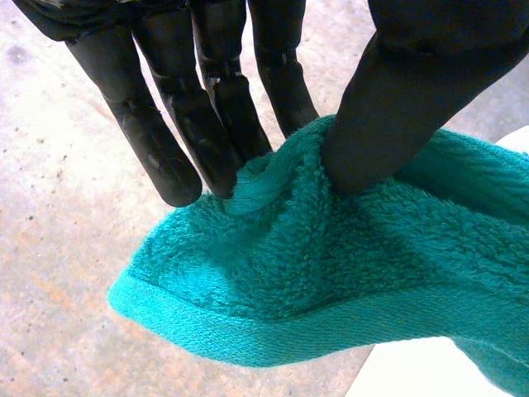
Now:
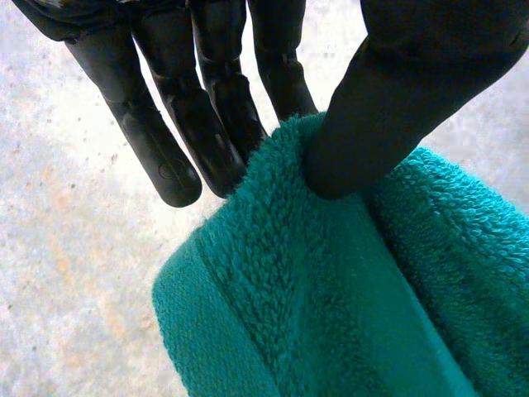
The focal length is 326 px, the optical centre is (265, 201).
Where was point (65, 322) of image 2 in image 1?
[84, 345]
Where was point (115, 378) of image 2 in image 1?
[154, 372]
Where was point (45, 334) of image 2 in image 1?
[70, 362]
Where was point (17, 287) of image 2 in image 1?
[21, 332]
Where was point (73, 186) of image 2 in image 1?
[30, 218]
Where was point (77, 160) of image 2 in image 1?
[22, 190]
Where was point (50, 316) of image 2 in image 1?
[67, 345]
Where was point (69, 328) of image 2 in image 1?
[90, 349]
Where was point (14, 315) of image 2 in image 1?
[30, 359]
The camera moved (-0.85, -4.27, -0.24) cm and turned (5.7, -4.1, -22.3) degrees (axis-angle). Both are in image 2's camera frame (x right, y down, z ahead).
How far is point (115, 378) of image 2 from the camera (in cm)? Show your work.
Same point in image 1: (154, 372)
Lens distortion: small
Corrected for the turn = (154, 372) rotated by (-5.7, 4.1, 22.3) degrees = (111, 356)
Disparity in y = 356 - 378 = -22 px
Pixels from centre = 356 - 201 = 155 px
Depth = (focal length × move down - pixels from centre × move ahead) / disparity = (326 × (-4.27) - 155 × (-0.24)) / (-22) = (-1392.02 - (-37.2)) / (-22) = -1354.82 / (-22) = 61.6 cm
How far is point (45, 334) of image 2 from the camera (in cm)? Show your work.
Same point in image 1: (70, 362)
Lens distortion: small
Corrected for the turn = (70, 362) rotated by (-5.7, 4.1, 22.3) degrees = (41, 312)
Disparity in y = 312 - 334 = -22 px
Pixels from centre = 312 - 201 = 111 px
Depth = (focal length × move down - pixels from centre × move ahead) / disparity = (326 × (-4.27) - 111 × (-0.24)) / (-22) = (-1392.02 - (-26.64)) / (-22) = -1365.38 / (-22) = 62.1 cm
